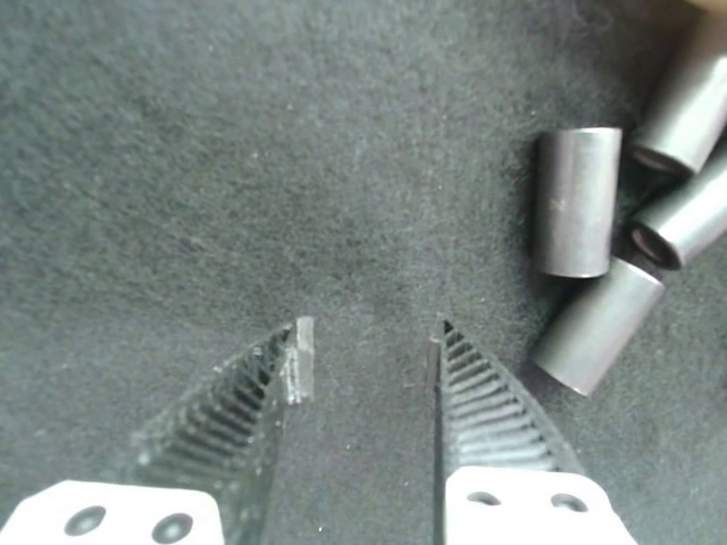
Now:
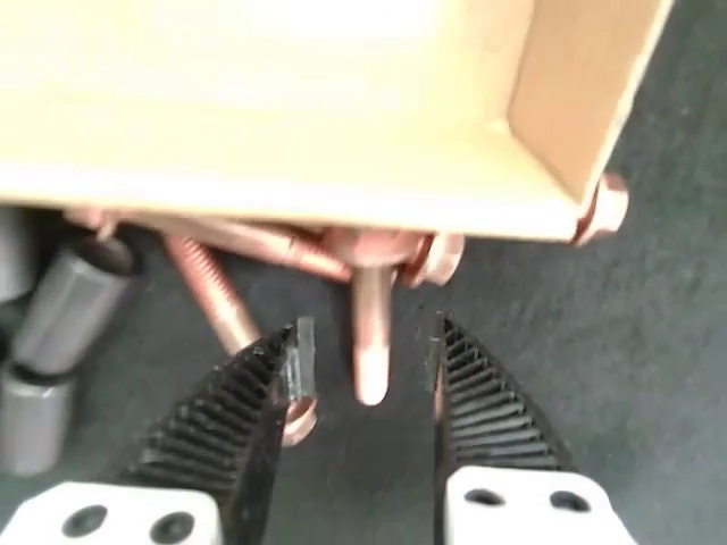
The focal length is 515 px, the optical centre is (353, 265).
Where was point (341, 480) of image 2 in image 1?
out of view
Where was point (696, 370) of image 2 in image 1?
out of view
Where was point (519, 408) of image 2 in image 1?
on the gripper
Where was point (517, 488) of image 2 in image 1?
on the gripper
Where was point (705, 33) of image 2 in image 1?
out of view
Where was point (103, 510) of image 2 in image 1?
on the gripper
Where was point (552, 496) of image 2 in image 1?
on the gripper
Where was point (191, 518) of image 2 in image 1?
on the gripper
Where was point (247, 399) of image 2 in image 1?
on the gripper
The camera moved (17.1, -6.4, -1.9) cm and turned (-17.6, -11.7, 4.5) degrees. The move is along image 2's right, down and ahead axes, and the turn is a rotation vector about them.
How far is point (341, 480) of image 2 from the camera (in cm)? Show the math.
Same point in image 1: out of view, so can't triangulate
Estimated depth ≈ 15.0 cm
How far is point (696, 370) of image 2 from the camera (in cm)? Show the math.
Same point in image 1: out of view, so can't triangulate
Estimated depth ≈ 12.9 cm
